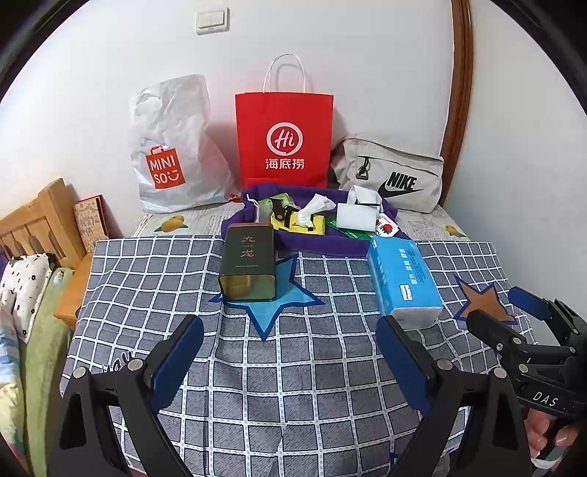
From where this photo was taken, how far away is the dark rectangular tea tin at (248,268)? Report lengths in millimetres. Approximately 301 mm.
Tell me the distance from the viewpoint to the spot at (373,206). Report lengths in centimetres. Approximately 42.1 cm.
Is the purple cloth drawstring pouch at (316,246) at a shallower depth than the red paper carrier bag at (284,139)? Yes.
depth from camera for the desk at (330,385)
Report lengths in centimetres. Approximately 24.0 cm.
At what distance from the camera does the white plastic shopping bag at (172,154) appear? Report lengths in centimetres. Approximately 39.6 cm.
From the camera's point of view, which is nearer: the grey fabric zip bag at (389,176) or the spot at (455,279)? The spot at (455,279).
